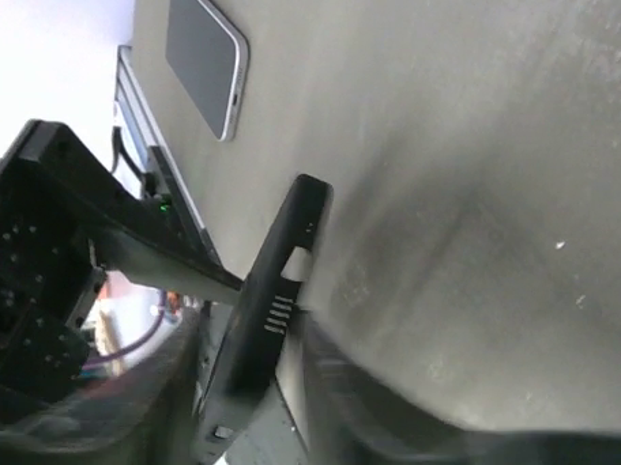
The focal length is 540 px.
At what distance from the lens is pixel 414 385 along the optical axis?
213mm

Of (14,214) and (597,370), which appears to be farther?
(14,214)

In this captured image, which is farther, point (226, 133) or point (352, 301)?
point (226, 133)

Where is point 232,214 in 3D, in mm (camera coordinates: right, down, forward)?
(-55, -13, 370)

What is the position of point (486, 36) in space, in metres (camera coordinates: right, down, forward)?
(0.055, -0.061, 0.172)

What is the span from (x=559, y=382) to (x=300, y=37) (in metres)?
0.20

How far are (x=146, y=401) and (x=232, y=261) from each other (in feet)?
0.97

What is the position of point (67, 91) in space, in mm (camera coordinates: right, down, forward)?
(-309, -180, 658)

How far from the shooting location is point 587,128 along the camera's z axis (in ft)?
0.48

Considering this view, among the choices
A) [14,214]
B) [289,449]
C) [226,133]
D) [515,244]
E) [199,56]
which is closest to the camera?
[515,244]

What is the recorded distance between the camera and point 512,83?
0.17 m

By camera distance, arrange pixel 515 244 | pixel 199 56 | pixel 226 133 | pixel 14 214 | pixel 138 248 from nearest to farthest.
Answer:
pixel 515 244 < pixel 14 214 < pixel 138 248 < pixel 226 133 < pixel 199 56

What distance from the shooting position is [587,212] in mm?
147

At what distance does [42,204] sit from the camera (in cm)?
20.1

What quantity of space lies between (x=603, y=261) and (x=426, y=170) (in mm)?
71

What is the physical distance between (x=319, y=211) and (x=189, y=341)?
63mm

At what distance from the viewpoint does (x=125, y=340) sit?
0.75 meters

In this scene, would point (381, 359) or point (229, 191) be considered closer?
point (381, 359)

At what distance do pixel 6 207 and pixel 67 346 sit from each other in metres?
0.06

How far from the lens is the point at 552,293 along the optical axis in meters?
0.16

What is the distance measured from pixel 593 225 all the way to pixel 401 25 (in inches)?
4.13

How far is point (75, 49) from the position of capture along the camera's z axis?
629 mm

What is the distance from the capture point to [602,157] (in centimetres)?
14.3
